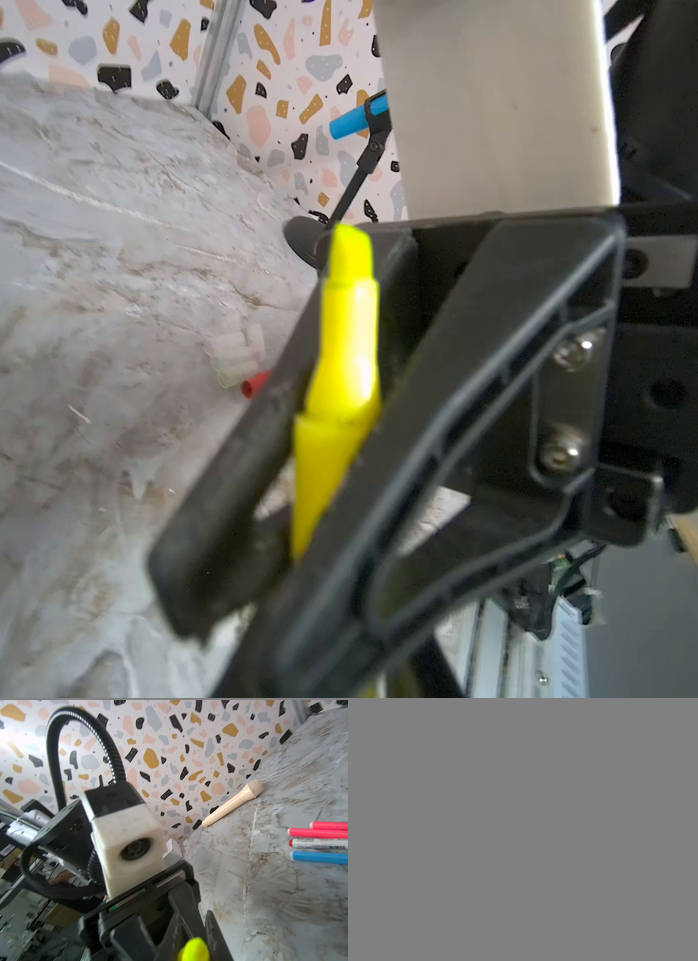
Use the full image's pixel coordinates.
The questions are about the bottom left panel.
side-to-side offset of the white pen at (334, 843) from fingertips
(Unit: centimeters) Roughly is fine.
Estimate: 22cm right.
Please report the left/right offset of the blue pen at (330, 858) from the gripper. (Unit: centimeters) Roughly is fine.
Around 21cm right.
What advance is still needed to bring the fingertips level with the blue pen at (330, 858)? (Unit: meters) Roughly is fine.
Looks like 0.13m.
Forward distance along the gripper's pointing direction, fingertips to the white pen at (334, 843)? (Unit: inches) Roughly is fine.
Something like 6in.
